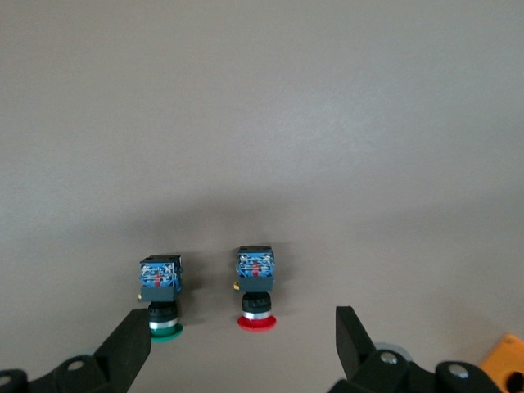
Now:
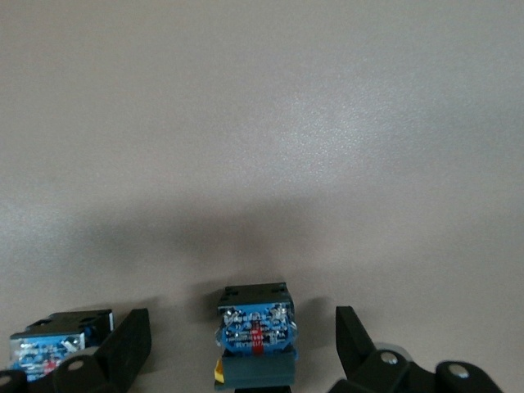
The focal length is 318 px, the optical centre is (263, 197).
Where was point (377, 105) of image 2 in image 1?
[323, 158]
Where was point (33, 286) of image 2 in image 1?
[141, 241]
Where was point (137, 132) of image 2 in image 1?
[199, 164]
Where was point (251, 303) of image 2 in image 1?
[253, 252]
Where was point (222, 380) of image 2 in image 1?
[238, 288]
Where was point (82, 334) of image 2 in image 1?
[172, 263]
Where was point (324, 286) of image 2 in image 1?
[291, 248]
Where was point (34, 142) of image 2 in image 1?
[145, 167]
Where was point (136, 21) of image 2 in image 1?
[201, 108]
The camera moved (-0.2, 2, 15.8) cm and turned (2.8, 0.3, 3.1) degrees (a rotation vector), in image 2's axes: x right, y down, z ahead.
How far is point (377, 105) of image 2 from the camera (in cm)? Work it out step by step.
Same point in image 1: (323, 158)
Lens distortion: small
With the camera's turn undone = (323, 158) rotated by (-2.8, -0.3, -3.1) degrees = (319, 171)
Disparity in y = 171 - 105 = 66 px
Pixels from centre = 171 - 197 = -26 px
Depth = (focal length * move down - pixels from centre * move ahead) / disparity = (318 * 2 - (-26) * 15.8) / 66 = (636 - (-410.8)) / 66 = 1046.8 / 66 = 15.9 cm
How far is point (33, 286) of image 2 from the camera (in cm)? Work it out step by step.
Same point in image 1: (141, 241)
Lens distortion: small
With the camera's turn undone = (141, 241) rotated by (-2.8, -0.3, -3.1) degrees = (141, 264)
Disparity in x = 141 - 33 = 108 px
Pixels from centre = 141 - 263 = -122 px
Depth = (focal length * move right - pixels from centre * move ahead) / disparity = (318 * (-0.2) - (-122) * 15.8) / 108 = (-63.6 - (-1927.6)) / 108 = 1864 / 108 = 17.3 cm
